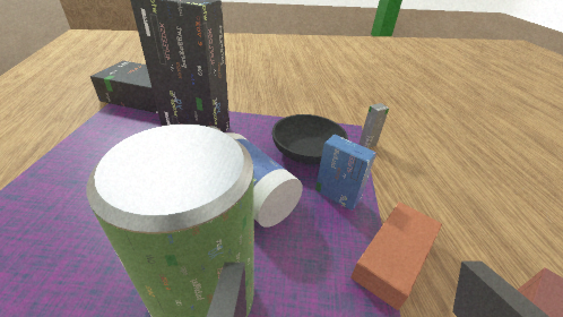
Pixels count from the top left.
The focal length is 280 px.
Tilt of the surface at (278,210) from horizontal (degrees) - 90 deg
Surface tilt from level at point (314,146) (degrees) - 0 deg
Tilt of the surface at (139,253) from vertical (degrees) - 0 deg
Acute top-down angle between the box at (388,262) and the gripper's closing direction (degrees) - 51 deg
